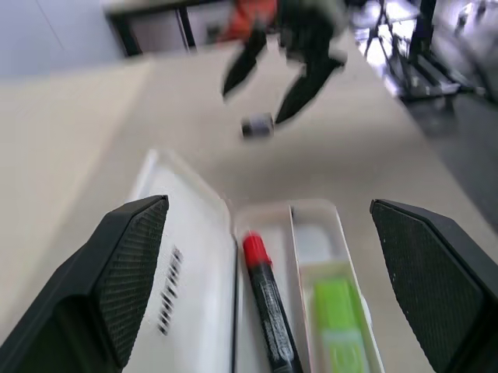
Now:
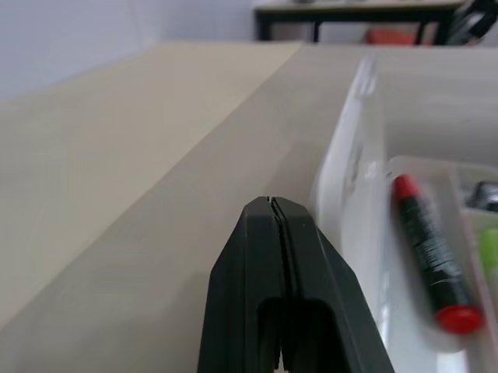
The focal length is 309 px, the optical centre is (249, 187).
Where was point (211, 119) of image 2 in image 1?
[71, 194]
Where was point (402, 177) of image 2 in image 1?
[250, 238]
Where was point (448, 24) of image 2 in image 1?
out of view
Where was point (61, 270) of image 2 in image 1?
out of view
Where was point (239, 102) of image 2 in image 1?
[99, 161]
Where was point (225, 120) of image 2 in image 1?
[86, 192]
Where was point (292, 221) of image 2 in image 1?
on the gripper
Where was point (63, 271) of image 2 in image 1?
out of view
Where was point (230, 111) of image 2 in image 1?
[91, 177]
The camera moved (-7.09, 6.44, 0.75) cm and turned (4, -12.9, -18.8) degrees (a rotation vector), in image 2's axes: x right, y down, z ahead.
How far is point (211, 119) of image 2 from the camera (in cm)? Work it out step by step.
Match in image 1: (71, 194)
Lens distortion: small
With the camera's turn undone = (71, 194) rotated by (-4, 12.9, 18.8) degrees = (156, 172)
Shift in x = 156 − 211 = -55 px
Pixels from centre = 156 − 249 = -93 px
Depth = (focal length × move right − pixels from centre × move ahead) / shift = (309 × (-7.09) − (-93) × 0.75) / (-55) = (-2190.81 − (-69.75)) / (-55) = -2121.06 / (-55) = 38.6 cm
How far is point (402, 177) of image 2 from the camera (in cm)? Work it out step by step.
Match in image 1: (250, 238)
Lens distortion: small
With the camera's turn undone = (250, 238) rotated by (-4, 12.9, 18.8) degrees = (299, 271)
Shift in x = 299 − 402 = -103 px
Pixels from centre = 299 − 249 = 50 px
Depth = (focal length × move right − pixels from centre × move ahead) / shift = (309 × (-7.09) − 50 × 0.75) / (-103) = (-2190.81 − 37.5) / (-103) = -2228.31 / (-103) = 21.6 cm
